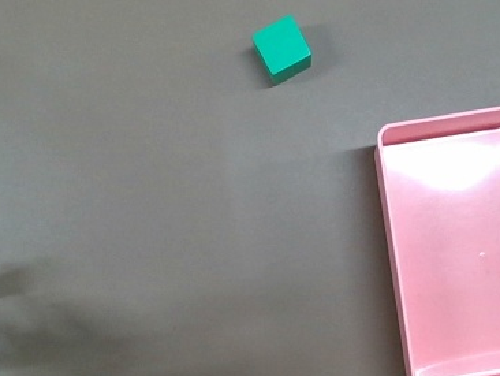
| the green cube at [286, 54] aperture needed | 2 inches |
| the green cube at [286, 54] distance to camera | 22 inches |
